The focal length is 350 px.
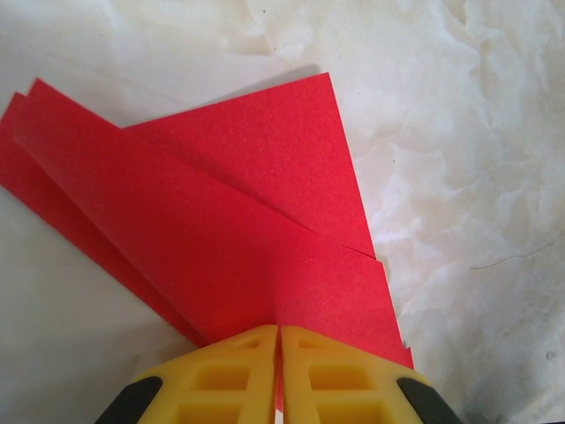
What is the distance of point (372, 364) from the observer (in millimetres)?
69

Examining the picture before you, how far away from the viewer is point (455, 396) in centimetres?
14.6

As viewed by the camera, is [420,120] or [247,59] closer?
[247,59]

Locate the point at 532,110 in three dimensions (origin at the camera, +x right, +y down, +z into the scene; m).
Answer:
(0.117, -0.048, 0.157)

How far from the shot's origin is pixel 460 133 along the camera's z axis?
130mm

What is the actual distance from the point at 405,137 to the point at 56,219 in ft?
0.333

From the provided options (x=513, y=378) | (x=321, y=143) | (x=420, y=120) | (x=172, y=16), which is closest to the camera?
(x=172, y=16)

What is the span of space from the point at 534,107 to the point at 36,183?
19.3 centimetres

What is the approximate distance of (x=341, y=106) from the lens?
0.099 metres

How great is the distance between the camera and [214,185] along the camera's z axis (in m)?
0.081

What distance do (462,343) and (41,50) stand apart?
6.62 inches

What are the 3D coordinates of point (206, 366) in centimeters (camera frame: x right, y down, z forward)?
(-1.4, 3.1, 7.1)

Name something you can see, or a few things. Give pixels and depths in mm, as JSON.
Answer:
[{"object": "paper", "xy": [238, 212], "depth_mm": 85}]

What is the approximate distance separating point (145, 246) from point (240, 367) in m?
0.032

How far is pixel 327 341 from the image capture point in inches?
3.16

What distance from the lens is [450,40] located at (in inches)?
4.81

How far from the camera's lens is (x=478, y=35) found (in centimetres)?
13.0

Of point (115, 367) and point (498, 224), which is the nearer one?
point (115, 367)
